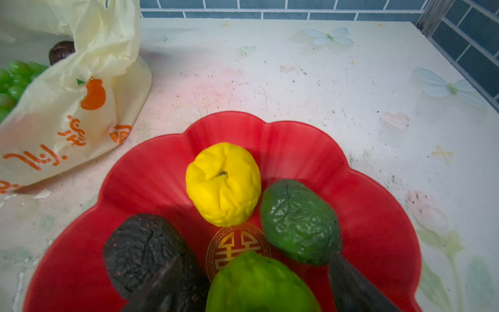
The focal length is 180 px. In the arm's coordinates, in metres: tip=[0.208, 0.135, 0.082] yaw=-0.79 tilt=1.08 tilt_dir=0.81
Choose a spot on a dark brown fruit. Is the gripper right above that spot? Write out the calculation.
Dark brown fruit: pixel (63, 49)
Going straight down, the gripper lands at: (253, 265)
Error right in the image: about -0.293 m
Error up in the image: about 0.281 m
Image right, in the arm's axes = (cos(yaw), sin(yaw)) = (cos(-0.79), sin(-0.79)) = (0.704, -0.710)
Image up, in the arm's axes = (-sin(yaw), cos(yaw)) = (0.710, 0.704)
Move = error right * image right + error up * image up = -0.293 * (0.704, -0.710) + 0.281 * (0.710, 0.704) = (-0.007, 0.406) m
New position = tip + move = (0.208, 0.135) + (-0.007, 0.406) = (0.201, 0.541) m
Length of the move = sqrt((-0.007)^2 + 0.406^2) = 0.406 m
Lined up (within 0.02 m)? 0.406 >= 0.02, so no
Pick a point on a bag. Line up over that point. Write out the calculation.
Bag: pixel (68, 120)
Going straight down, the gripper lands at: (253, 265)
Error right in the image: about -0.189 m
Error up in the image: about 0.126 m
Image right, in the arm's axes = (cos(yaw), sin(yaw)) = (cos(-0.79), sin(-0.79)) = (0.704, -0.710)
Image up, in the arm's axes = (-sin(yaw), cos(yaw)) = (0.710, 0.704)
Move = error right * image right + error up * image up = -0.189 * (0.704, -0.710) + 0.126 * (0.710, 0.704) = (-0.044, 0.223) m
New position = tip + move = (0.208, 0.135) + (-0.044, 0.223) = (0.164, 0.358) m
Length of the move = sqrt((-0.044)^2 + 0.223^2) = 0.227 m
Lined up already (within 0.02 m)? 0.227 >= 0.02, so no
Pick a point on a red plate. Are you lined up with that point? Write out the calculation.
Red plate: pixel (293, 151)
Going straight down, the gripper lands at: (253, 265)
Error right in the image: about 0.042 m
Error up in the image: about 0.101 m
Image right, in the arm's axes = (cos(yaw), sin(yaw)) = (cos(-0.79), sin(-0.79)) = (0.704, -0.710)
Image up, in the arm's axes = (-sin(yaw), cos(yaw)) = (0.710, 0.704)
Move = error right * image right + error up * image up = 0.042 * (0.704, -0.710) + 0.101 * (0.710, 0.704) = (0.101, 0.041) m
New position = tip + move = (0.208, 0.135) + (0.101, 0.041) = (0.309, 0.176) m
Length of the move = sqrt(0.101^2 + 0.041^2) = 0.109 m
Lined up (within 0.02 m)? 0.109 >= 0.02, so no
